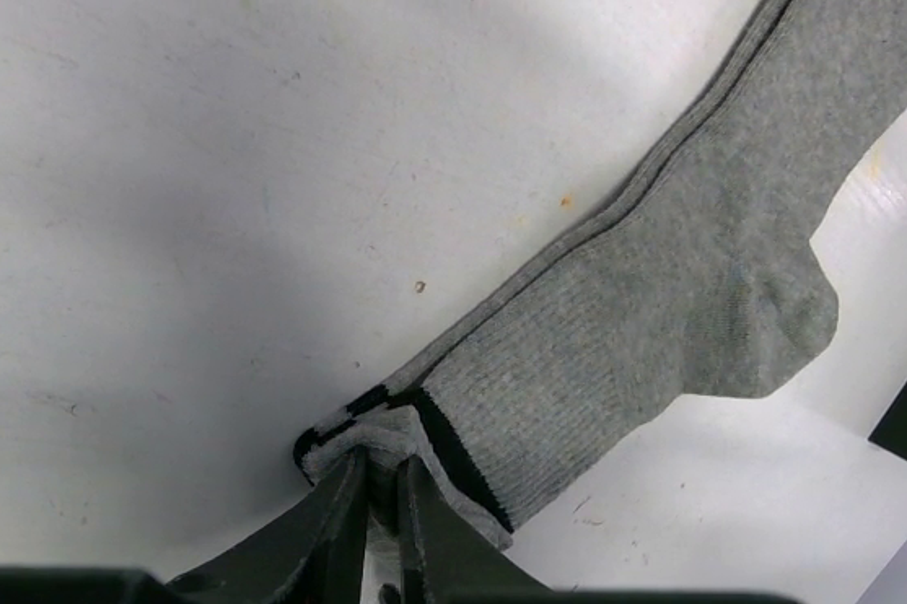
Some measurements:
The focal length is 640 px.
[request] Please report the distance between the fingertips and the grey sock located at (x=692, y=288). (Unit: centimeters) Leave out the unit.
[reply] 10.9
